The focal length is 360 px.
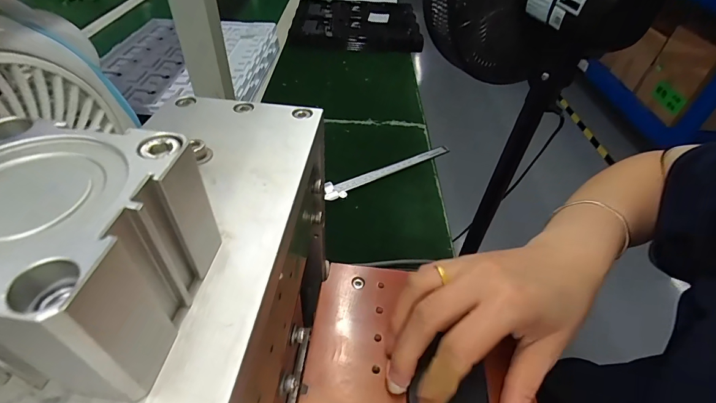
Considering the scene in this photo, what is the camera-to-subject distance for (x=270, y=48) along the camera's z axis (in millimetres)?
745

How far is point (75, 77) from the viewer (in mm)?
307

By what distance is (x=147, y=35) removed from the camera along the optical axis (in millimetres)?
735

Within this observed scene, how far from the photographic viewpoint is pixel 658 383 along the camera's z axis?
0.22 metres

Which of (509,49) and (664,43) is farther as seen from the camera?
(664,43)

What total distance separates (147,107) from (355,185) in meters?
0.34

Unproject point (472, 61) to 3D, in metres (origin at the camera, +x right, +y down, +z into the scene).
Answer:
(0.188, -0.229, 0.592)

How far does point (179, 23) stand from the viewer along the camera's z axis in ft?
1.33

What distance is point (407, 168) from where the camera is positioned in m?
0.54

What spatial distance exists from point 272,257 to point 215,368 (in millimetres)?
36

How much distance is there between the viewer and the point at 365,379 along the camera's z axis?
219mm

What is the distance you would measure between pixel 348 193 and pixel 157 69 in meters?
0.44

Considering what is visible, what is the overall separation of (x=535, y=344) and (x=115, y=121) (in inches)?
15.85

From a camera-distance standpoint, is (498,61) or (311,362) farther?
(498,61)

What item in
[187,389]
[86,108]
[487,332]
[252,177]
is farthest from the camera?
[86,108]

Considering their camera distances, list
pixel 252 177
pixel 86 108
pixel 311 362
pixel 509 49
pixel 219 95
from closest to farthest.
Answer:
1. pixel 252 177
2. pixel 311 362
3. pixel 86 108
4. pixel 219 95
5. pixel 509 49

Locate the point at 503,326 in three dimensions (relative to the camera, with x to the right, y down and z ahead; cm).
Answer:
(7.8, 6.7, 19.7)

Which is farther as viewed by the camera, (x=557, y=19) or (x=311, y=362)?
(x=557, y=19)

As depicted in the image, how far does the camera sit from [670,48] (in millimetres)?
1696

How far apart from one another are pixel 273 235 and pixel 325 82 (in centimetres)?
64.1

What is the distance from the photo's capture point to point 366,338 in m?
0.24

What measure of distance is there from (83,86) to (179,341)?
32.3 centimetres

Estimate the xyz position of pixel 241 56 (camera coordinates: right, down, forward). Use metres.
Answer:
(-0.228, -0.283, 0.700)
